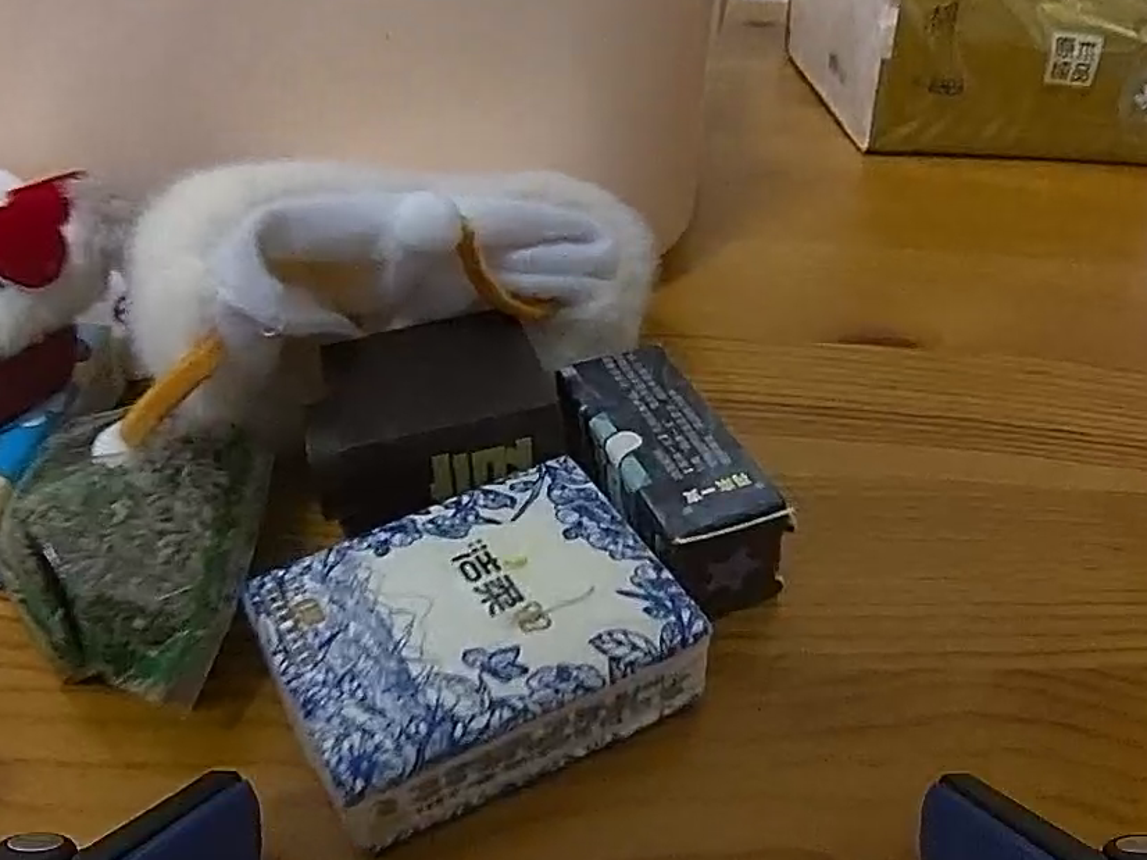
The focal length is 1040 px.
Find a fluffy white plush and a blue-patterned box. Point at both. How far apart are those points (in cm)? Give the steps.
Fluffy white plush: at (215, 239), depth ≈ 15.9 cm
Blue-patterned box: at (456, 653), depth ≈ 15.5 cm
Gap across the image ≈ 7.9 cm
Depth gap = 15.9 - 15.5 = 0.4 cm
Straight-line distance = √(gap across the image² + depth gap²) = √(7.9² + 0.4²) = 7.9 cm
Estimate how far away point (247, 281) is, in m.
0.159
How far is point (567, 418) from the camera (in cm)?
19.9
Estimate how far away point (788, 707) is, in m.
0.176
